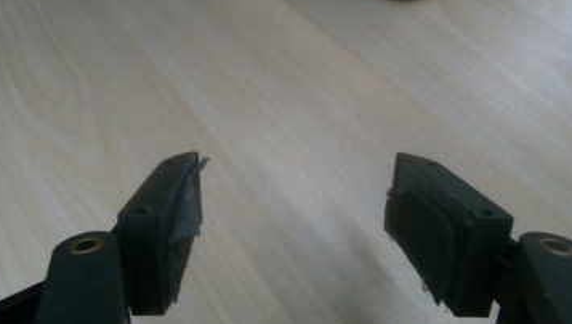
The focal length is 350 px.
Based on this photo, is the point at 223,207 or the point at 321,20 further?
the point at 321,20

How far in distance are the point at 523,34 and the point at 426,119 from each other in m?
0.07

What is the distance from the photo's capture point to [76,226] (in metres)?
0.13

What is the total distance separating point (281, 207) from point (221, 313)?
0.140ft

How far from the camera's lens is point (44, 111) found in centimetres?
15.6

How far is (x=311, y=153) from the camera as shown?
14.6 cm

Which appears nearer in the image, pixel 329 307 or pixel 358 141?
pixel 329 307

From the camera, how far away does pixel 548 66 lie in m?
0.17

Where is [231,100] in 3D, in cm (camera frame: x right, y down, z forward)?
(-2.5, -2.8, 15.8)

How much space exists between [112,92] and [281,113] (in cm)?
8.2

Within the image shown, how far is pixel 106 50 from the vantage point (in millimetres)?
173

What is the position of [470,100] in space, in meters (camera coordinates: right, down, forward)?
(0.081, -0.027, 0.158)

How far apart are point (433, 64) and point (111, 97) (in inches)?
6.03

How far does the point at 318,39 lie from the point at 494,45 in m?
0.09

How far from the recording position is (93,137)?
0.491 feet

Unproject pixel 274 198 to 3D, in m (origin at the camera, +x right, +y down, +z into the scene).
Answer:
(-0.005, 0.014, 0.137)

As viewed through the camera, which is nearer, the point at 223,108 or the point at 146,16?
the point at 223,108

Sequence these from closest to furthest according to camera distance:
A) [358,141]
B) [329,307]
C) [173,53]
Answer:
[329,307] → [358,141] → [173,53]

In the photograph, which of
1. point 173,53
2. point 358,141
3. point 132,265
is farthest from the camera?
point 173,53

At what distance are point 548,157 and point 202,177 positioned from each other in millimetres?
139

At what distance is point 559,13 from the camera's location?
18.2 cm

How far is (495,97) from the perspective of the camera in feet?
0.52

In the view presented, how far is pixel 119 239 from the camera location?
64 millimetres
